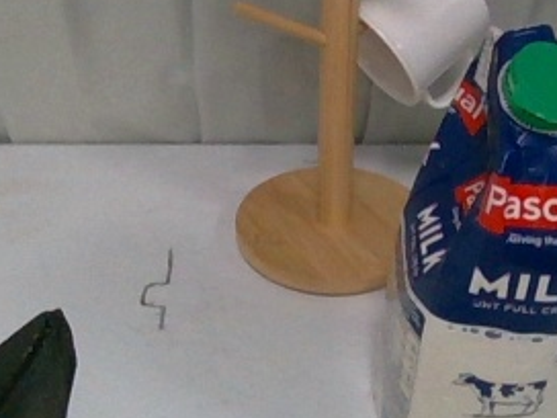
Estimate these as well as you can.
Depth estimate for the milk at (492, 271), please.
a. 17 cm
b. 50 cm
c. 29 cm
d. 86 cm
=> c. 29 cm
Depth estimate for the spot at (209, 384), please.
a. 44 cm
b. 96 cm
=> a. 44 cm
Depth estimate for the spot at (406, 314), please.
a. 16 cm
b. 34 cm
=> b. 34 cm
